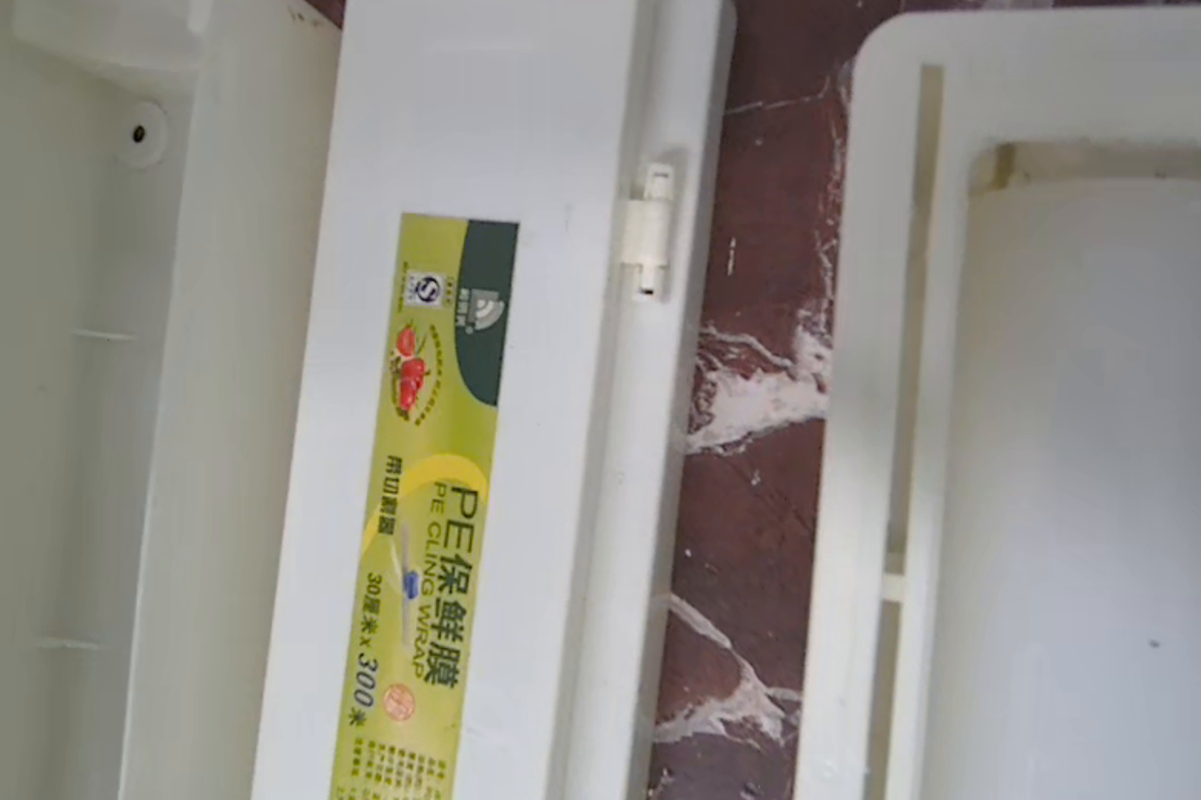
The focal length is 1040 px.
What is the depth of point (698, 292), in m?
0.243
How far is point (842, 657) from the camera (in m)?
0.162
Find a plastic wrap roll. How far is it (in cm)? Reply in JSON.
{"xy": [1132, 363], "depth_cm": 15.8}
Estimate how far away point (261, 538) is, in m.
0.258
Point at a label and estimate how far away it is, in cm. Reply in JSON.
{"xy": [426, 510], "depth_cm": 23.7}
